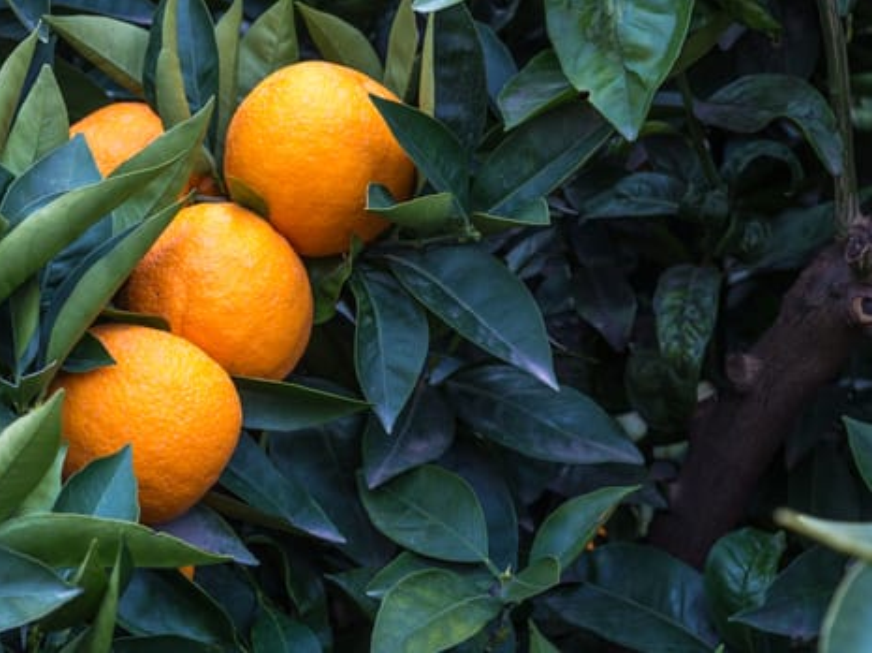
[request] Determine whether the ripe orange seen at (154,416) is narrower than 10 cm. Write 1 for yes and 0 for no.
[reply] 1
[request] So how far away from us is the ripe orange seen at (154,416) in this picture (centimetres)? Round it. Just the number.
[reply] 87
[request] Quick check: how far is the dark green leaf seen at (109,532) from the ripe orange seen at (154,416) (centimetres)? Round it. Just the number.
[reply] 8
